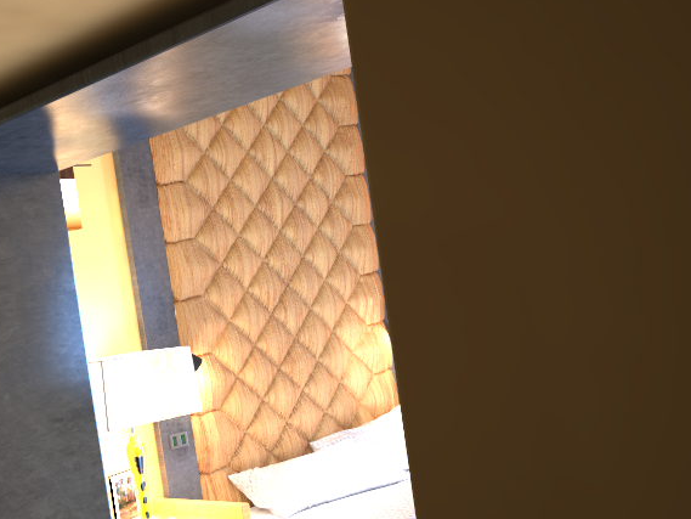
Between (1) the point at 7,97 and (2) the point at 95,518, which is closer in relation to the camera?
(1) the point at 7,97

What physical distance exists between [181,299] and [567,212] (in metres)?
4.57

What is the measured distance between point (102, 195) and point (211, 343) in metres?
0.92

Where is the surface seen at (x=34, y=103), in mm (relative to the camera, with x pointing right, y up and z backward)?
(-747, 372, -2612)

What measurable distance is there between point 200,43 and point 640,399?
152 cm

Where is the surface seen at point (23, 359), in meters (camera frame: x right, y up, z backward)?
(-1.05, -0.32, -3.47)

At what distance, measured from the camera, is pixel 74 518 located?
11.6 ft

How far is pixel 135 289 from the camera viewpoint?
5.26 metres

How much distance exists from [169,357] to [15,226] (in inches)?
51.9

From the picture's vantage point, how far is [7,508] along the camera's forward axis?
3362mm

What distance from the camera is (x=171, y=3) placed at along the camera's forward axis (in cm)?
223

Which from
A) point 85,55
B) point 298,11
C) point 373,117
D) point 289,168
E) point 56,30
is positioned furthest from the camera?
point 289,168

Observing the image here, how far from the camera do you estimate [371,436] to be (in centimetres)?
596

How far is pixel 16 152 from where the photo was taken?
3176mm

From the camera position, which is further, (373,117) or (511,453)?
(373,117)

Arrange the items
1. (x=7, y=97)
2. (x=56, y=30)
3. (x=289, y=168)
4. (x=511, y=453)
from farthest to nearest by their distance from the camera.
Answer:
(x=289, y=168) → (x=7, y=97) → (x=56, y=30) → (x=511, y=453)

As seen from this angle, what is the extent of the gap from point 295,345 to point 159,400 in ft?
4.55

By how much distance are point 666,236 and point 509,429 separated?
0.80ft

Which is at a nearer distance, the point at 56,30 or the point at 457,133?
the point at 457,133

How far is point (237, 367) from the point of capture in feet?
18.3

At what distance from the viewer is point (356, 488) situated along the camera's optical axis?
5.37m

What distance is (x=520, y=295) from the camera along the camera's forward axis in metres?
1.00

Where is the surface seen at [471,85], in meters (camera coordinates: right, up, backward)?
(0.12, 0.16, -1.02)
